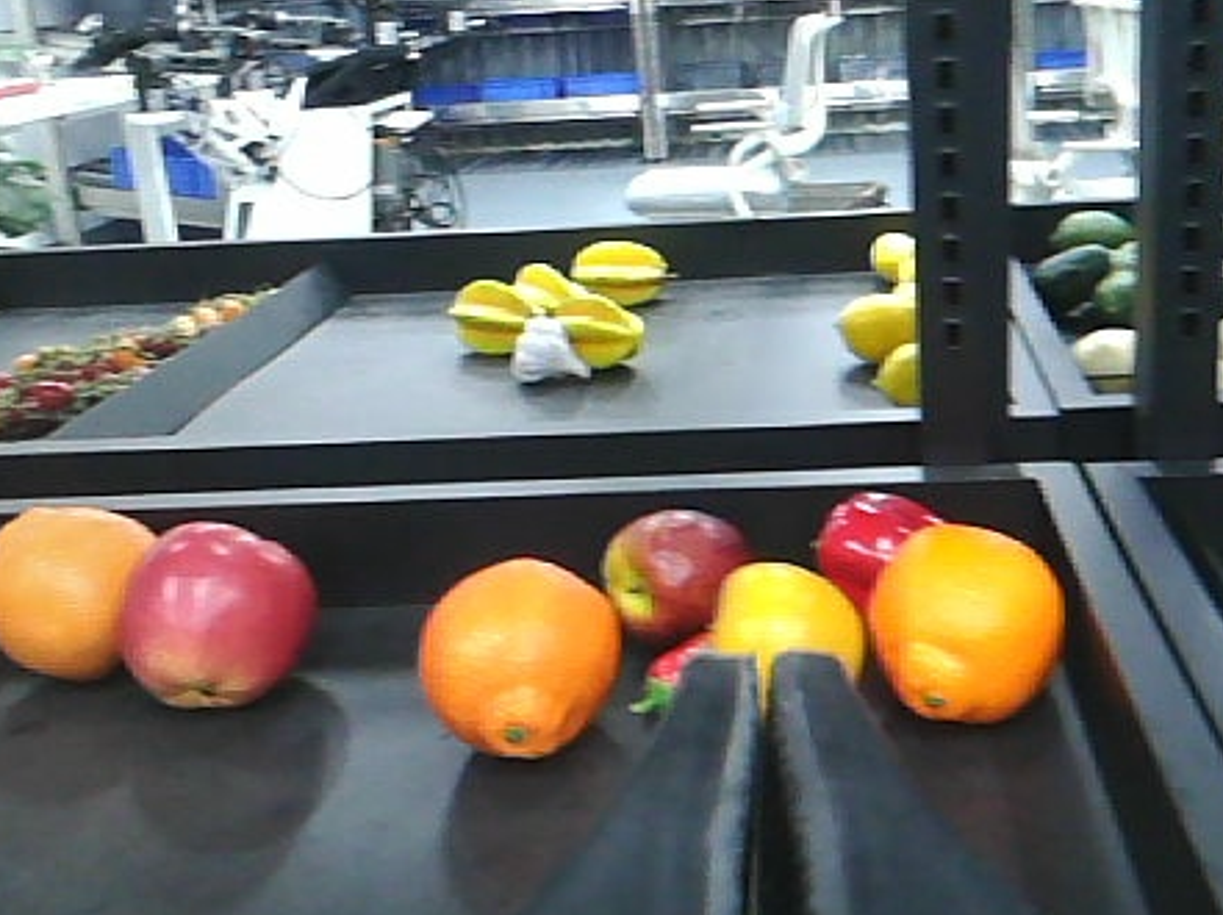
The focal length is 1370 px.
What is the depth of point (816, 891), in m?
0.08
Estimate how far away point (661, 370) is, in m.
1.26
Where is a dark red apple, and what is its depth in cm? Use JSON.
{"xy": [220, 600], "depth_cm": 69.3}
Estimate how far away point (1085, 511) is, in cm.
73.9
